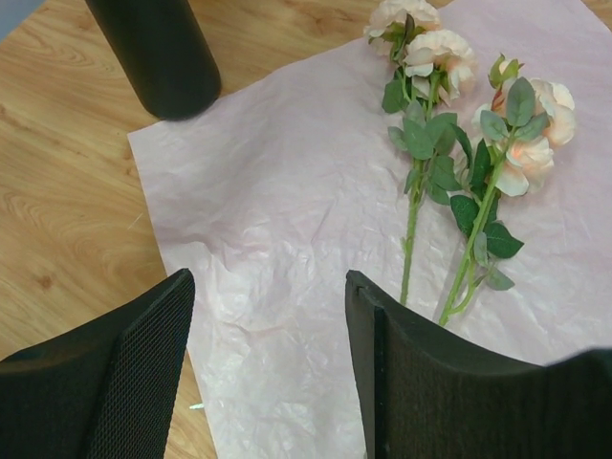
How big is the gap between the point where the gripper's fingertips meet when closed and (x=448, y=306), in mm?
225

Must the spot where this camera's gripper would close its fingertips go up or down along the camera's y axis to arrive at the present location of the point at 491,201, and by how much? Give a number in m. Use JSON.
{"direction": "up", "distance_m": 0.043}

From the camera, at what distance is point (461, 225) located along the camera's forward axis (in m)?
0.343

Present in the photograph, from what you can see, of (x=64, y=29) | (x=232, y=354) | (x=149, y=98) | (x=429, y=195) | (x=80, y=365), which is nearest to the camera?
(x=80, y=365)

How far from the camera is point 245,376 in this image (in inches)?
13.27

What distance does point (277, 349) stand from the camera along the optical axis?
1.127 feet

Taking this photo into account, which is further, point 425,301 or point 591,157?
point 591,157

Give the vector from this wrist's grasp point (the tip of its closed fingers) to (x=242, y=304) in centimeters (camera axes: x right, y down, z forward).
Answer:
(-4.3, 4.7, 21.0)

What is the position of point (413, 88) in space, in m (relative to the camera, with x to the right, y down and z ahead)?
(0.110, -0.145, 0.426)

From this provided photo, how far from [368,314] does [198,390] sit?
10.98 inches

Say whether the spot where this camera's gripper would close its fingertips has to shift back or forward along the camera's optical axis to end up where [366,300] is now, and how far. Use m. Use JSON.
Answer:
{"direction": "back", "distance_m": 0.038}

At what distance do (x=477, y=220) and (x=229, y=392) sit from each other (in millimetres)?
248

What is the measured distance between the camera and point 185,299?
13.1 centimetres

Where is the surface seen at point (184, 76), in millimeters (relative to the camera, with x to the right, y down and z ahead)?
(-128, -160, 422)

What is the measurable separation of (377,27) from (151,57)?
0.755 ft

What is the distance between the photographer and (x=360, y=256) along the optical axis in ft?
1.218

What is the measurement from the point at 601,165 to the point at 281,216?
0.990 feet

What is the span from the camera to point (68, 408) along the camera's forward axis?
60mm

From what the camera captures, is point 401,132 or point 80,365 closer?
point 80,365

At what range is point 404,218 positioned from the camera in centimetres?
38.5

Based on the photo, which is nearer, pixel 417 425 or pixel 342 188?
pixel 417 425

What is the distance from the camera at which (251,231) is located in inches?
15.22

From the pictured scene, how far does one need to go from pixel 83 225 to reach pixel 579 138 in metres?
0.505

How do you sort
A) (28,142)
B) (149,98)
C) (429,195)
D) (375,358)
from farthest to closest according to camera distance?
1. (28,142)
2. (149,98)
3. (429,195)
4. (375,358)

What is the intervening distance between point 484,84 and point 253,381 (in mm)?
382

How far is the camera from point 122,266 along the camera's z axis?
39.3cm

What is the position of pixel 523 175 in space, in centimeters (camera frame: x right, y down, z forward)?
(18.1, -4.5, 34.9)
